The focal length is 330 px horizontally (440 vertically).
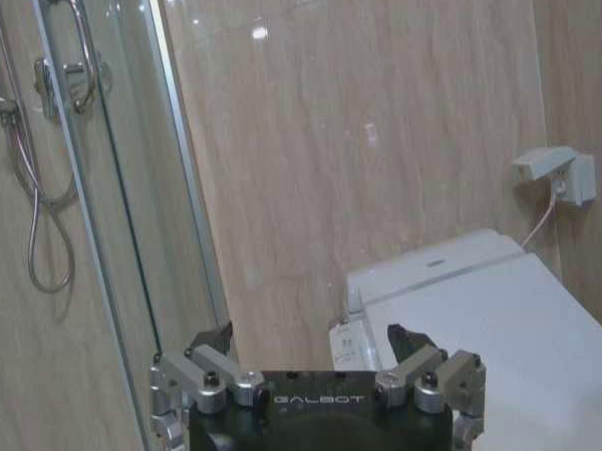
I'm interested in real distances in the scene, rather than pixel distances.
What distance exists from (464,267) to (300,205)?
0.482m

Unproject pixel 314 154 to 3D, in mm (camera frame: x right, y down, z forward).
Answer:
(39, -163, 1004)

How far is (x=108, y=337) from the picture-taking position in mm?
1051

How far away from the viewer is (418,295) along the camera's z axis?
68.9 cm

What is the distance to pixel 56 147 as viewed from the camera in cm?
101.2

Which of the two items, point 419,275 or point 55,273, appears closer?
point 419,275

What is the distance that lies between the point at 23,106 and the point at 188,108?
51.1 centimetres

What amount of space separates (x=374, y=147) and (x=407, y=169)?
113 millimetres

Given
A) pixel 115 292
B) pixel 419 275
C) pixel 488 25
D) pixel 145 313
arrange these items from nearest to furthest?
1. pixel 115 292
2. pixel 145 313
3. pixel 419 275
4. pixel 488 25

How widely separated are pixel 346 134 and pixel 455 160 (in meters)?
0.333

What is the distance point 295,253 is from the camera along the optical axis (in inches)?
39.70

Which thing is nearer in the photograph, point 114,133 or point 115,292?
point 115,292

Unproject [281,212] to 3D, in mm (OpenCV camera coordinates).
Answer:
(-63, -29, 1010)

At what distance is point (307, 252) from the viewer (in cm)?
100.7

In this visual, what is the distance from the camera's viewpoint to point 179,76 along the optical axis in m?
1.008

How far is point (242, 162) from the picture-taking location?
1.011 meters

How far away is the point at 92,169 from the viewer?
1.852 ft

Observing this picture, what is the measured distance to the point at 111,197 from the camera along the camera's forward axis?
22.47 inches

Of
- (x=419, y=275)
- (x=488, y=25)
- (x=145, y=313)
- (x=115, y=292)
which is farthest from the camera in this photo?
(x=488, y=25)

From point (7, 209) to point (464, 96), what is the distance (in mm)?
1459

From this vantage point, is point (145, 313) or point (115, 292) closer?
point (115, 292)

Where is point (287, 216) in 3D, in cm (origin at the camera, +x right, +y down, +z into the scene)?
(-4.4, -2.0, 100.9)

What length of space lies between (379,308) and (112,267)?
50.1 cm
